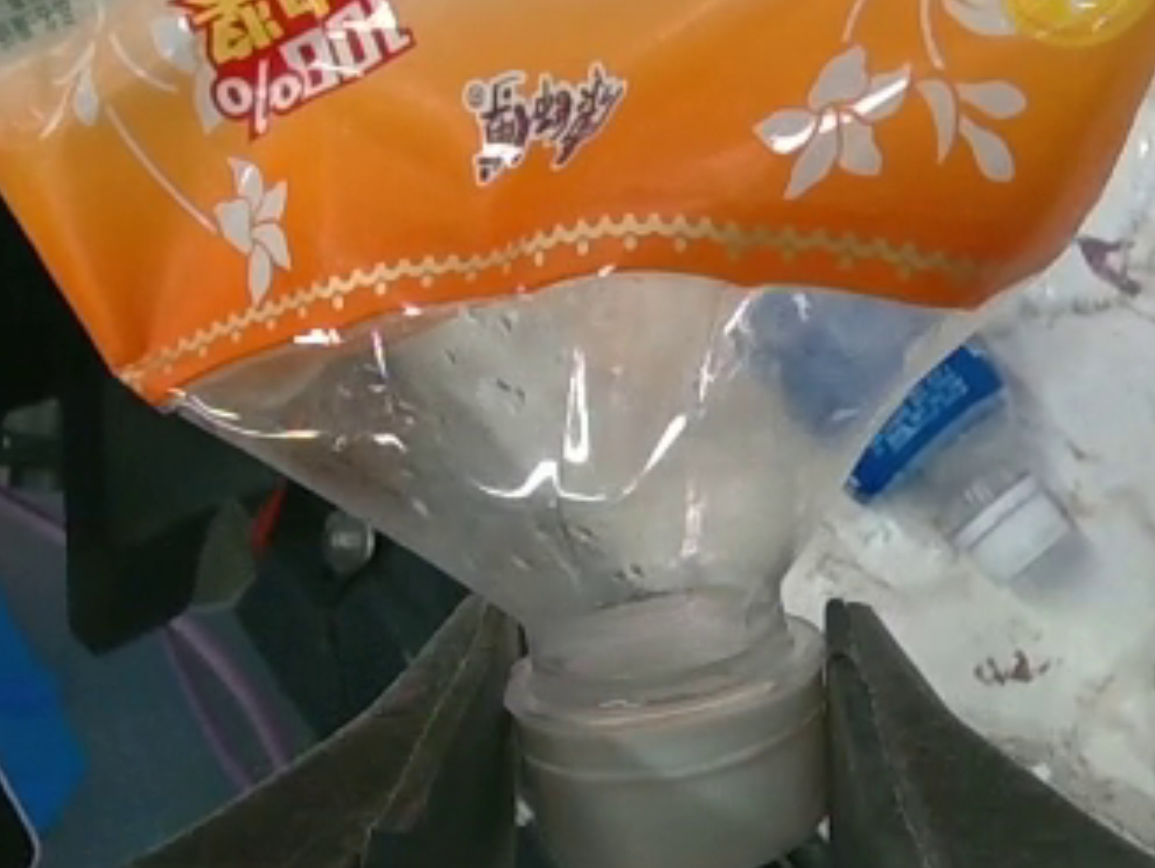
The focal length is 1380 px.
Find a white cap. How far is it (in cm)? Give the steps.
Position in the image: (1020, 523)
Endpoints: (977, 561), (1052, 498)
Span in the image = √((1052 - 977)² + (561 - 498)²) = 98 px
Actual span ≈ 3.0 cm
Depth = focal length · actual span / span in the image = 1380 · 3.0 / 98 = 42.2 cm
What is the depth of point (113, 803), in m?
0.658
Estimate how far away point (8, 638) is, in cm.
69.5
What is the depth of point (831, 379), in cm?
11.7
